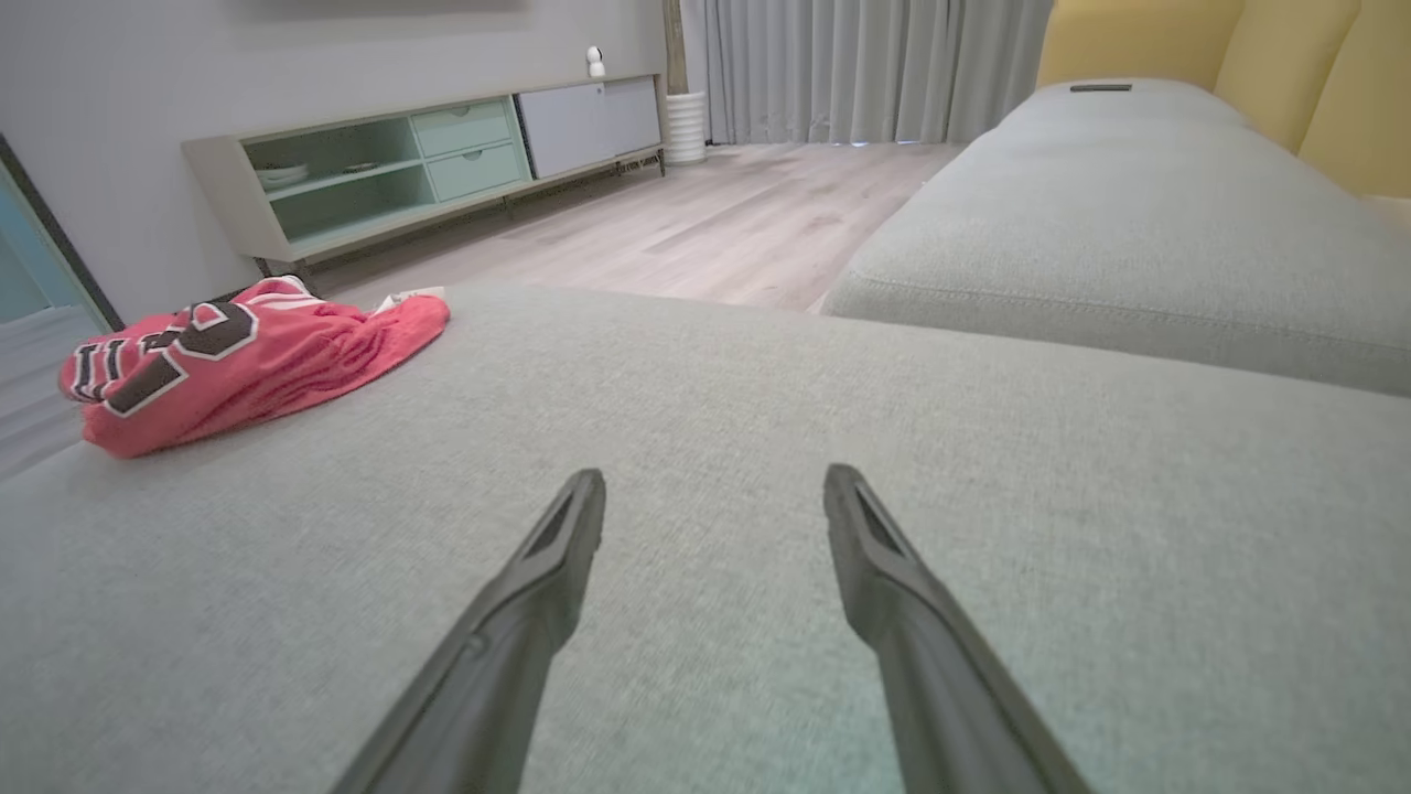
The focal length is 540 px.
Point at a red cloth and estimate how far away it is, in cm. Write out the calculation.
Pixel: (223, 365)
Edge pixels: (236, 295), (276, 415)
Apparent span = sqrt((276 - 236)^2 + (415 - 295)^2) = 126 px
Physical span ≈ 7.3 cm
Depth = focal length * physical span / apparent span = 540 * 7.3 / 126 = 31.3 cm
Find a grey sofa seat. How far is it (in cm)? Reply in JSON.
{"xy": [1124, 227], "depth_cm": 51.2}
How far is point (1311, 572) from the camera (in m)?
0.16
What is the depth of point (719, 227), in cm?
203.9
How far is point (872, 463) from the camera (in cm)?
22.3
